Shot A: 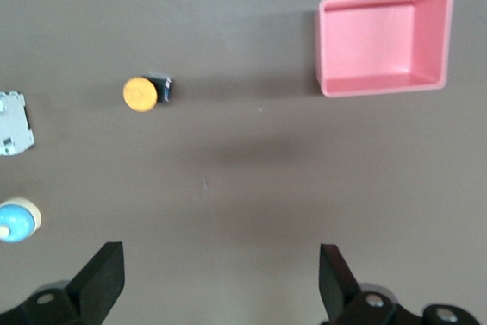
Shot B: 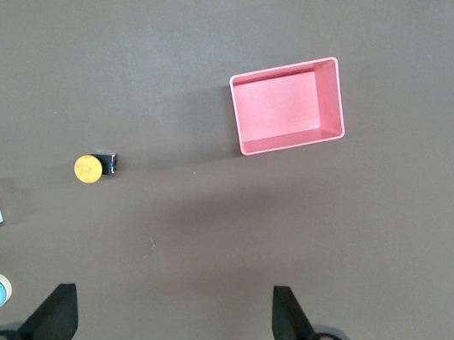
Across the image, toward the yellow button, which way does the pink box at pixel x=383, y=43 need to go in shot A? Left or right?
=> Left.
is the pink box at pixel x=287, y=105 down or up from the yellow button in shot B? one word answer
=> Up.
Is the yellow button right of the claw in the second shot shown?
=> No.
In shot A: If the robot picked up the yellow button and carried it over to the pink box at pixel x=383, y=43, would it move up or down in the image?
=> Up.
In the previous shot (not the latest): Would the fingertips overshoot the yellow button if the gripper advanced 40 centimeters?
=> Yes.
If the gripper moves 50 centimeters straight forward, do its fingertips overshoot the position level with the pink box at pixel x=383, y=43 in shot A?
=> Yes.
